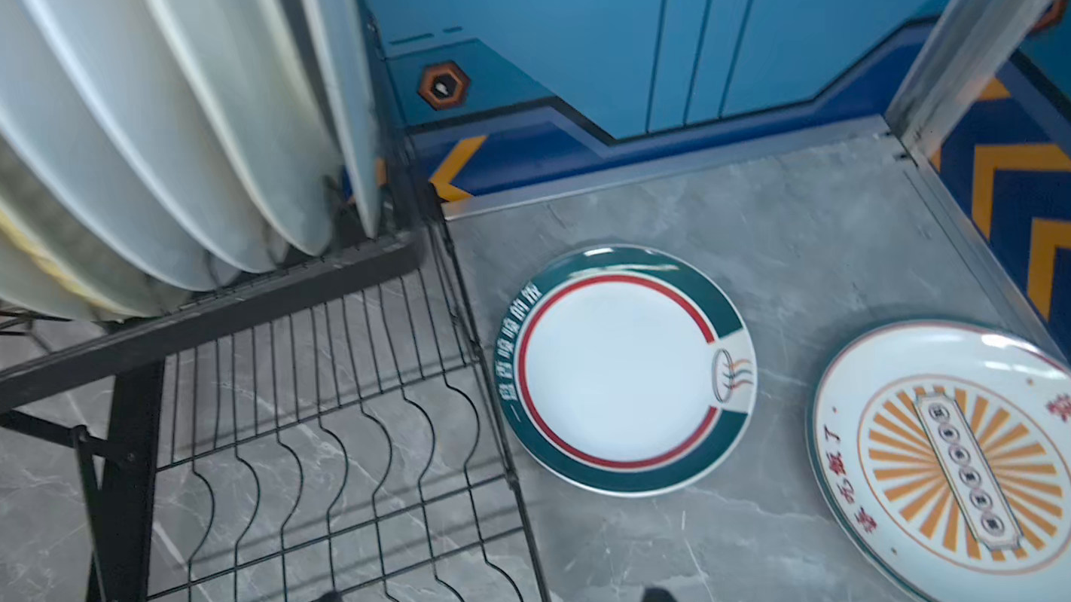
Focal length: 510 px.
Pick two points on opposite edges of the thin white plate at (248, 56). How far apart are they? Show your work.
True size ≈ 3.1 cm
Opposite edges: (188, 79), (293, 40)
Apparent size = sqrt((293 - 188)^2 + (79 - 40)^2) = 112 px
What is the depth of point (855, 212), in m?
0.452
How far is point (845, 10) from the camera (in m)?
0.429
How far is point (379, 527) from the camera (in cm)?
38.5
